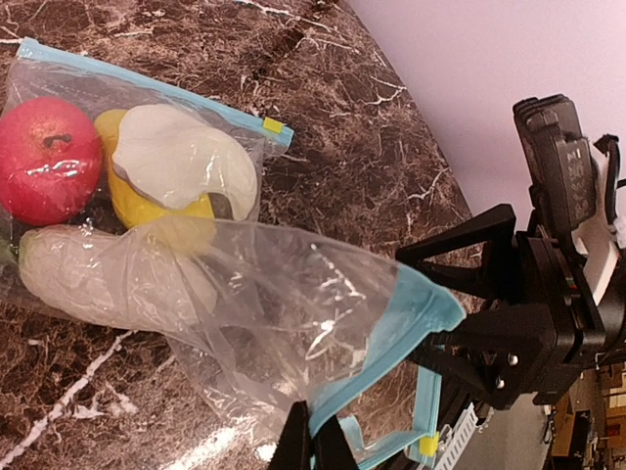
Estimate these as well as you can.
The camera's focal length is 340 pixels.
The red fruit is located 17.7 cm from the end effector's fingertips.
